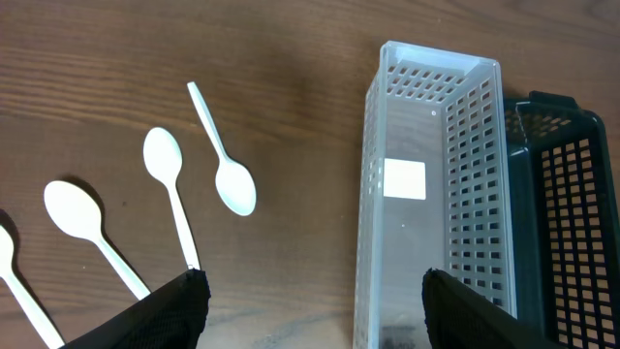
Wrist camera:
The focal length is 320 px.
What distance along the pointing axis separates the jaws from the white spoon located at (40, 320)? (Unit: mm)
Roughly 127 mm.
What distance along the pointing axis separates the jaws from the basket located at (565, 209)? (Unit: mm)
Roughly 229 mm.
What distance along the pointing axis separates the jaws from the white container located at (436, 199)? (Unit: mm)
Roughly 253 mm.
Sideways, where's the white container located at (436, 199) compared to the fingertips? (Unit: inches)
Right by 5.8 in.
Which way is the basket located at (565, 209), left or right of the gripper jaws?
Right.
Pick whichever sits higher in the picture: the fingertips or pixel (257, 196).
Pixel (257, 196).
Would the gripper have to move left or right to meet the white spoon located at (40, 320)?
Left.
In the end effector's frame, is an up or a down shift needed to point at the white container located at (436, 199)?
Down.
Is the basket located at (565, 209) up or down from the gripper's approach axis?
Down.
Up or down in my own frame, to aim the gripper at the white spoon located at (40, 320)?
Down.
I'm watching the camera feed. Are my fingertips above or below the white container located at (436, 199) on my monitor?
Below.
